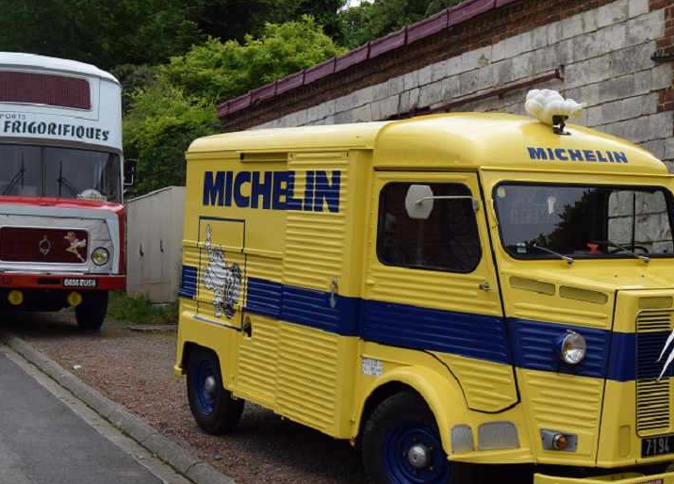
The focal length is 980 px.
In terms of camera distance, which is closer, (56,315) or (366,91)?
(366,91)

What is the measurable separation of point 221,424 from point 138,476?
120 cm

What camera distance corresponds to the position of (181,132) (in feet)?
80.1

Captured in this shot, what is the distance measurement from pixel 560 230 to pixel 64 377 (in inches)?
269

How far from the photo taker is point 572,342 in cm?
561

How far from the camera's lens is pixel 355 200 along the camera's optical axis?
6791mm

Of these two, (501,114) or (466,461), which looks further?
(501,114)

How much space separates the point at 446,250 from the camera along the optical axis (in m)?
6.34

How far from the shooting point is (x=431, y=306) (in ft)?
20.9

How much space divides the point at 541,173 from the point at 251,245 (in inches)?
105

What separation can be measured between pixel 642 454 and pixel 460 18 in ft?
24.9

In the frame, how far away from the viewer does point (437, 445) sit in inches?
243

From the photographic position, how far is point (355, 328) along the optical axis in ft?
22.3

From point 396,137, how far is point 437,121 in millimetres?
300

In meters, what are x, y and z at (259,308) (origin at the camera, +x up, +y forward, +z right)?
(-0.53, 7.81, -0.61)

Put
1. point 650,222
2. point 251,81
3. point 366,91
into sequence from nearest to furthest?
point 650,222, point 366,91, point 251,81

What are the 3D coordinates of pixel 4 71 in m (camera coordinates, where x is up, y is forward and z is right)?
(2.53, 14.66, -4.92)

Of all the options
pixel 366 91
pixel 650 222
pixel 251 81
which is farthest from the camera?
pixel 251 81

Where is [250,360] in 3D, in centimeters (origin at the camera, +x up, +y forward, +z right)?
(-95, 790, -70)

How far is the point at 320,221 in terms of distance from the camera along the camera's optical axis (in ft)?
23.4

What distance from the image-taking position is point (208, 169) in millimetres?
8721

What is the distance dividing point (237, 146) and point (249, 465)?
2627 millimetres

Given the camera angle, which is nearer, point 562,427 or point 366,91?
point 562,427
